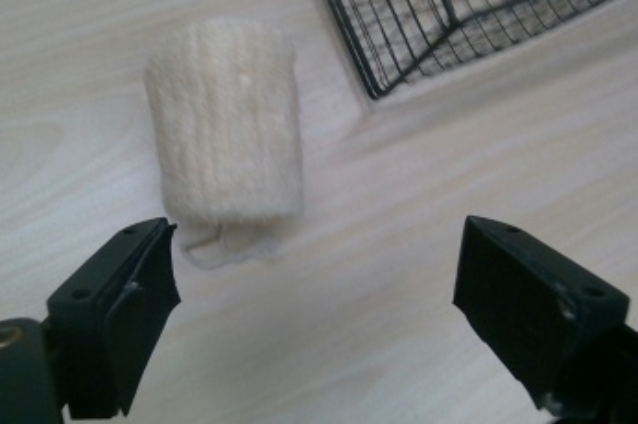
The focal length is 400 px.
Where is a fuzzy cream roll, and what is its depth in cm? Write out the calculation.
Position in the image: (220, 78)
Endpoints: (216, 20), (231, 224)
Size in the image = sqrt((231 - 216)^2 + (224 - 20)^2) = 205 px
Physical size: about 7.6 cm
Depth = focal length * physical size / size in the image = 400 * 7.6 / 205 = 14.8 cm
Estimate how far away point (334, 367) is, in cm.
20.9
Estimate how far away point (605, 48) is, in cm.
25.3
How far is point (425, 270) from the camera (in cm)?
22.1
